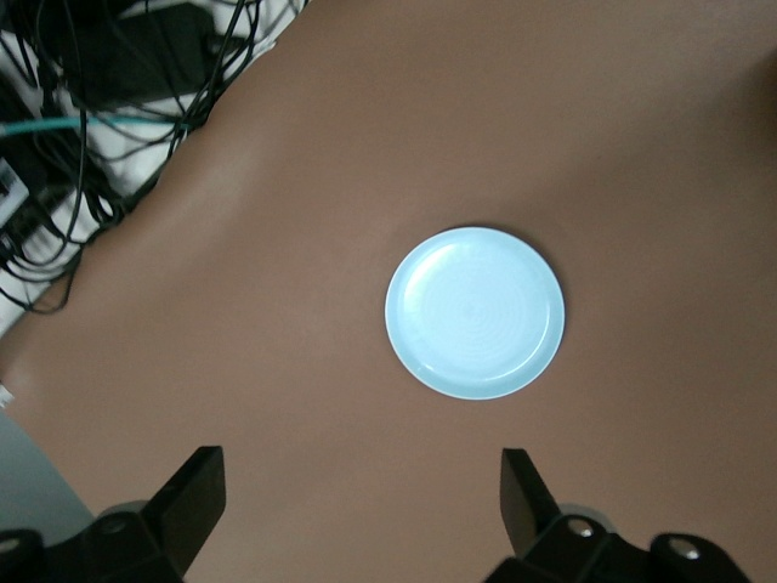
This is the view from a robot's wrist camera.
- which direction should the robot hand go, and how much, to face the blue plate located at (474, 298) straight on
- Move 3.8 inches right and 1.2 inches up to align with the blue plate located at (474, 298).
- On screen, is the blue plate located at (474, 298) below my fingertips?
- No.
